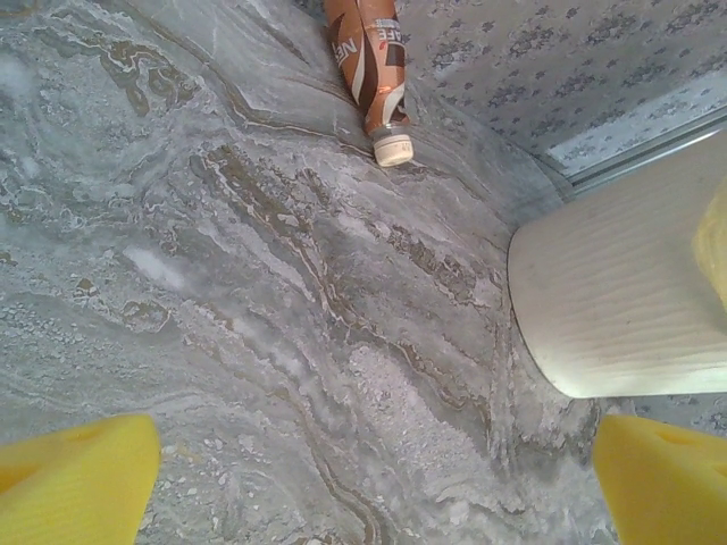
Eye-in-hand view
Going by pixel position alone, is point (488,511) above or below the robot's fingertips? Below
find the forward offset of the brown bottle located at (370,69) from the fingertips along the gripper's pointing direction About 0.329 m
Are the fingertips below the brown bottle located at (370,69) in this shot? Yes
